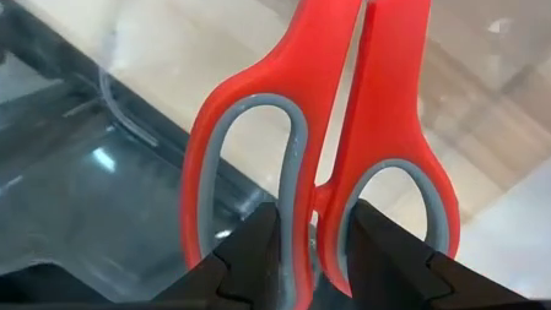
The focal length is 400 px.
Q1. Tell me the distance from the viewpoint to pixel [417, 204]. (Unit: millimeters) Tell me briefly.
A1. That's 166 mm.

Q2. Tell me the distance from the viewpoint to pixel [134, 114]. (Unit: millimeters) Tell me briefly.
A2. That's 196 mm.

Q3. Tell me the distance from the viewpoint to pixel [17, 22]. (Unit: millimeters) Tell me briefly.
A3. That's 187 mm.

Q4. Tell me the distance from the viewpoint to pixel [535, 270]. (Unit: millimeters) Tell me briefly.
A4. That's 164 mm.

Q5. Tell me the distance from the viewpoint to pixel [439, 141]. (Unit: millimeters) Tell me briefly.
A5. That's 153 mm.

Q6. Tell me the distance from the viewpoint to pixel [438, 38]. (Unit: millimeters) Tell me briefly.
A6. That's 137 mm.

